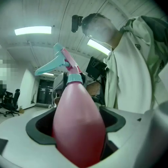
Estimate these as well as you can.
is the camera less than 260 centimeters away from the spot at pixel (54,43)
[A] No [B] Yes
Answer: B
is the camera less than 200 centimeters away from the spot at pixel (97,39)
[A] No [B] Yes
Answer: B
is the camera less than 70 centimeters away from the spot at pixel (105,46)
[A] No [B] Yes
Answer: A
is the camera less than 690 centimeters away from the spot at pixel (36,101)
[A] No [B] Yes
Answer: B
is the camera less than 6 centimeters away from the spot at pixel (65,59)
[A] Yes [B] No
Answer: B
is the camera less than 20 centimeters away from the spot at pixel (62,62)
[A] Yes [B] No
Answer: A
